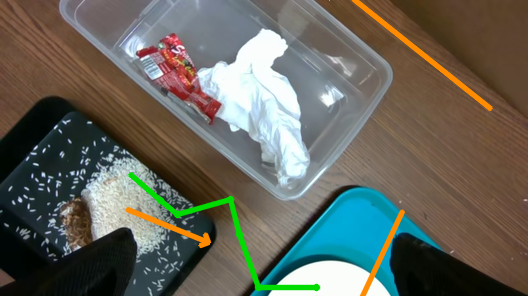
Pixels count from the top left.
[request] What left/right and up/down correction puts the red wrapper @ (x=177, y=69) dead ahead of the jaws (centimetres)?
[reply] I'd say 11.4 cm to the left and 1.2 cm up.
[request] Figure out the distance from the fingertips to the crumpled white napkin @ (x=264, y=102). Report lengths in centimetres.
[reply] My estimate: 24.3 cm.
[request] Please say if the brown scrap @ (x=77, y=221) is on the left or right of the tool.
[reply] Going by the photo, left.
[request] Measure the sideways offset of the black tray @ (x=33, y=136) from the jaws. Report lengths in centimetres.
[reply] Close to 30.1 cm to the left.
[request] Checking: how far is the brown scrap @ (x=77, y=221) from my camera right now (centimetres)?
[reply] Estimated at 32.4 cm.
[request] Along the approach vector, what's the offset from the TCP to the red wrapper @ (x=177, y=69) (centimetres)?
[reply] 28.9 cm along the approach axis.
